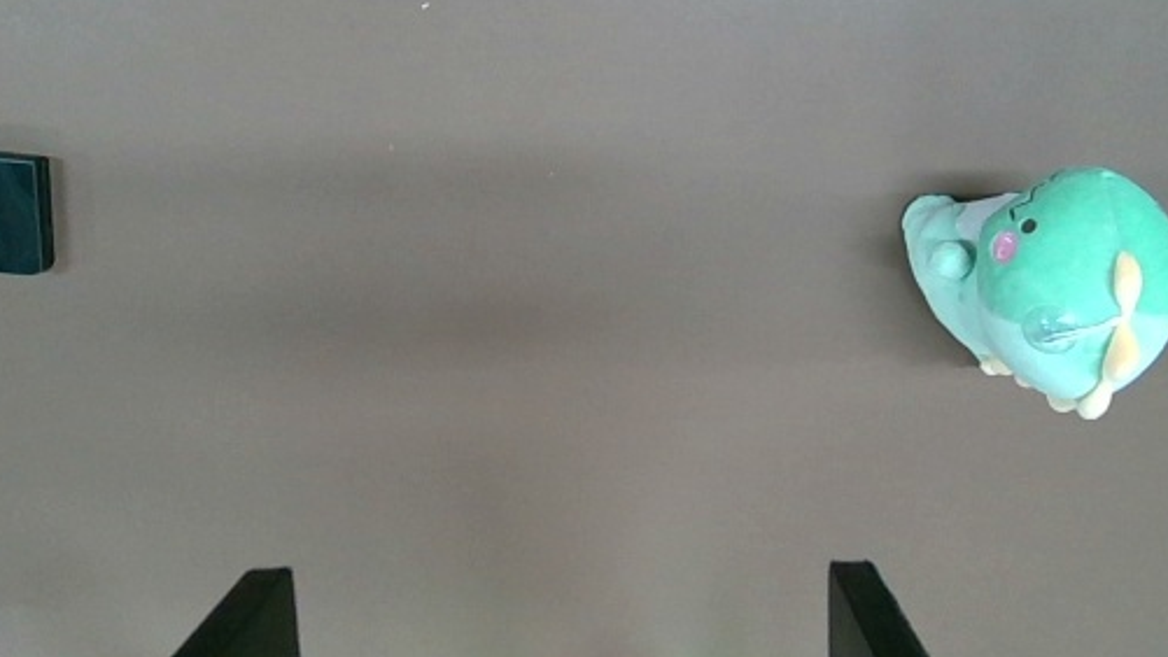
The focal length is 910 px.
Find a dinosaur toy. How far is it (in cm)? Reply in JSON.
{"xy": [1054, 287], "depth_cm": 45.6}
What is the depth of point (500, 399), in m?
0.660
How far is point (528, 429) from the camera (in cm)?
66.6
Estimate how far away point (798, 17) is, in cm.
58.7
